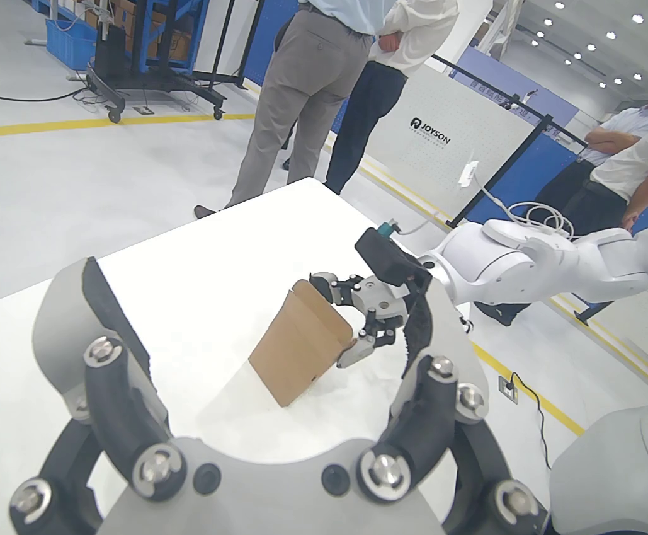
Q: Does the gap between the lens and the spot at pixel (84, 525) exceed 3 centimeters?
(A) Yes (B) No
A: (A) Yes
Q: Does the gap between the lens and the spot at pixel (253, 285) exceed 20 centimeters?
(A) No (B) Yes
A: (B) Yes
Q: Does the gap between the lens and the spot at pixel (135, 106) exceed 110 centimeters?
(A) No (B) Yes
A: (B) Yes
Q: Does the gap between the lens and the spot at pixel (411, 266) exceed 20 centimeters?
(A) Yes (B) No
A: (A) Yes
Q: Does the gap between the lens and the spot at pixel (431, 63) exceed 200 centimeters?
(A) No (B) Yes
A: (B) Yes
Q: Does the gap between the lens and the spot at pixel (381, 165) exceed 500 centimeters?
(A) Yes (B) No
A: (B) No
